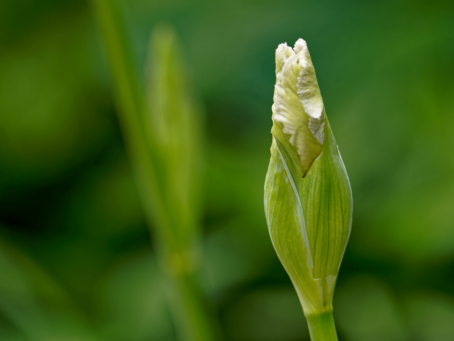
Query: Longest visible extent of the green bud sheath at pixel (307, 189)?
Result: 6.6 cm.
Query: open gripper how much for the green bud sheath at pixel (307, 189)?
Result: 1.8 cm.
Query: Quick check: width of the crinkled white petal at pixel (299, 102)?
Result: 1.0 cm.
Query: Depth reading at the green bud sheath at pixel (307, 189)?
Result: 14.8 cm.
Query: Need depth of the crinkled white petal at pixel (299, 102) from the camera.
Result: 14.0 cm.
